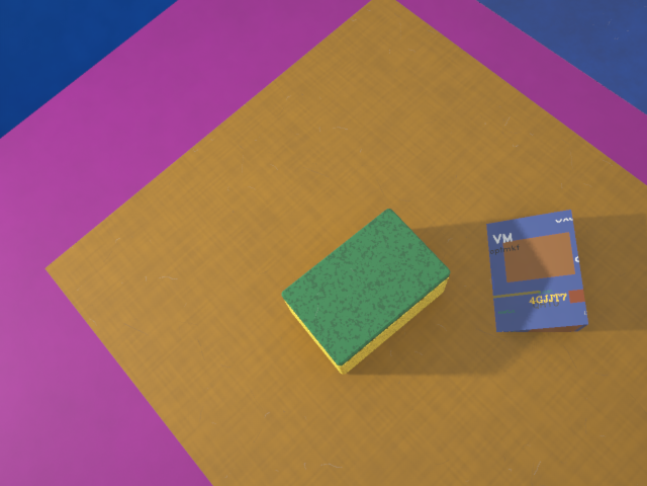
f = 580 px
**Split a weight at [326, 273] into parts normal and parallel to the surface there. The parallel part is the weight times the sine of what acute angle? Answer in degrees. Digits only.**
0

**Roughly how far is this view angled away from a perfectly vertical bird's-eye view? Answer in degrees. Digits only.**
21

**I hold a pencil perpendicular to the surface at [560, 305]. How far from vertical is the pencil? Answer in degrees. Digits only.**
23

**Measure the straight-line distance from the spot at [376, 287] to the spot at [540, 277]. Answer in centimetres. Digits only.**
11

